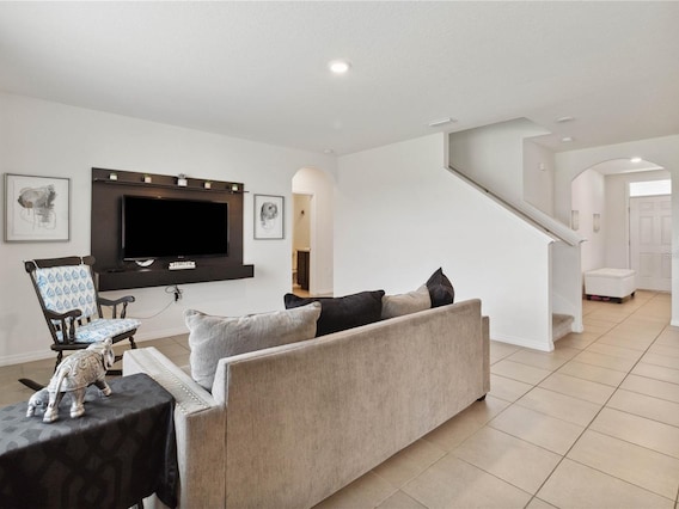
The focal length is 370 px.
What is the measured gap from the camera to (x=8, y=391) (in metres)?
2.83

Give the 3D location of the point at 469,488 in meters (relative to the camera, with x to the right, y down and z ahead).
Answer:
(0.63, 1.15, 1.87)

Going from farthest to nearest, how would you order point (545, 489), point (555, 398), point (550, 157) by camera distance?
point (550, 157) → point (555, 398) → point (545, 489)

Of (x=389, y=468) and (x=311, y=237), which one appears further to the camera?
(x=311, y=237)

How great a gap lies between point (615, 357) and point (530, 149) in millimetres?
2812

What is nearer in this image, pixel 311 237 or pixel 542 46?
pixel 542 46

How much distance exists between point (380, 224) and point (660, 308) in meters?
4.80

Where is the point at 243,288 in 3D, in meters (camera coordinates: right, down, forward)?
(-1.35, 0.48, 5.18)

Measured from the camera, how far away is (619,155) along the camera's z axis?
5.42m

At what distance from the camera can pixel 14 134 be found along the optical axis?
3.41 metres

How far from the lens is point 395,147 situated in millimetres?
5454

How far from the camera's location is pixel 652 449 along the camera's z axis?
225 cm

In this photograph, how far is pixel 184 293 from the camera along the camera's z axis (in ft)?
15.1

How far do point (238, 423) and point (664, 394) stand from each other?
11.0ft

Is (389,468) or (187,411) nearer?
(187,411)

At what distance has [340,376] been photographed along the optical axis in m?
1.73

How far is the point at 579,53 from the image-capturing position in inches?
109

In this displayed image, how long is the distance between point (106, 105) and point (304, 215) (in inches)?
203

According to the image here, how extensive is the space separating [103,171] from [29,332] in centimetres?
178

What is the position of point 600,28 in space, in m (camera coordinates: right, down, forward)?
(1.65, -1.44, 2.45)

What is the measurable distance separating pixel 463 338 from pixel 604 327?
12.4 feet

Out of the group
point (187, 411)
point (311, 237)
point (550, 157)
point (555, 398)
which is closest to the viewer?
point (187, 411)

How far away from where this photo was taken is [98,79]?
3.08 meters
